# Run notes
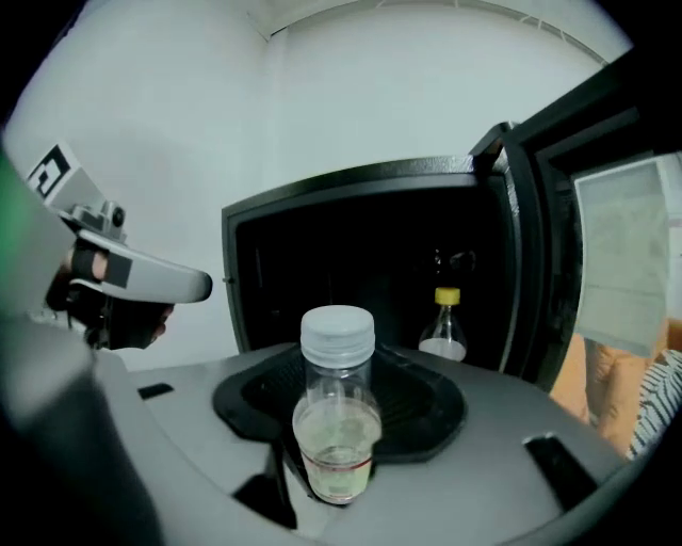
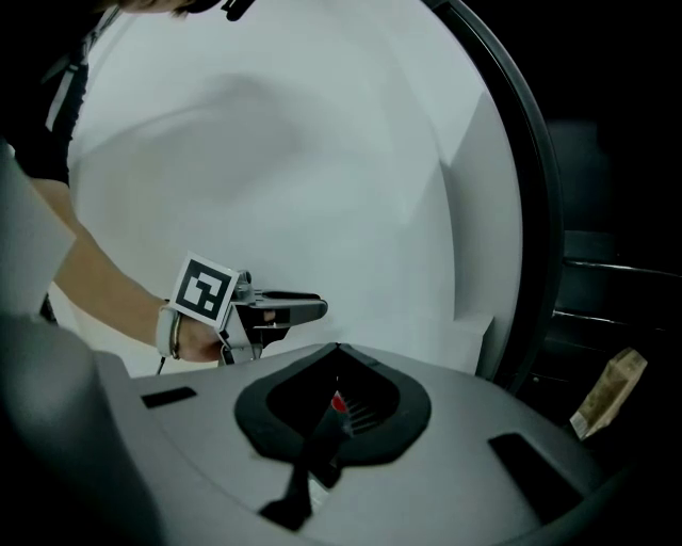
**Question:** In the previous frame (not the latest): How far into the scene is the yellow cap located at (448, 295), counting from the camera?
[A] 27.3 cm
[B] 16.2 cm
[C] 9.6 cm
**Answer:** B

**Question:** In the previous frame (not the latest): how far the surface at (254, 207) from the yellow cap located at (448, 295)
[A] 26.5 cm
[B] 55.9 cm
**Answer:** A

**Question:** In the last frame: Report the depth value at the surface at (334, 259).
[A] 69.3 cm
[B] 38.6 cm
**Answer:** B

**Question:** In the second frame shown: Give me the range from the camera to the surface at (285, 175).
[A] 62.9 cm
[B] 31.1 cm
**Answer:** B

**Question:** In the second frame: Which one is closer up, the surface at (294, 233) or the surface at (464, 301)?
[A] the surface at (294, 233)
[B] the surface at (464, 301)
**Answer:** A

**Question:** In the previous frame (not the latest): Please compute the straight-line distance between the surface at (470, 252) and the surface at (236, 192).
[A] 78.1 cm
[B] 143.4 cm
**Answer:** A

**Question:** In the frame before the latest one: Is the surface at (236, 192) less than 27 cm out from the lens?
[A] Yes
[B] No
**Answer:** B

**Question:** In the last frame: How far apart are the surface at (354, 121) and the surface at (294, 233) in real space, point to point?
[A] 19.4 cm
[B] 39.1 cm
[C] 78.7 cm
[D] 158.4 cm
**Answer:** B

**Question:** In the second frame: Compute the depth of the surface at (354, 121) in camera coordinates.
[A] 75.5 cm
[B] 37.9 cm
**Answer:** B

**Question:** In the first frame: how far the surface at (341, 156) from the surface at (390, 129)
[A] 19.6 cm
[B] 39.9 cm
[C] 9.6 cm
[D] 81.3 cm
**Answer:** A

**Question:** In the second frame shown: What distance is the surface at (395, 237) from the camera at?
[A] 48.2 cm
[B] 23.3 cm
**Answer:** A

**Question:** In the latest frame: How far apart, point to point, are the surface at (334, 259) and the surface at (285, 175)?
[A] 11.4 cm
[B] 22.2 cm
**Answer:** B

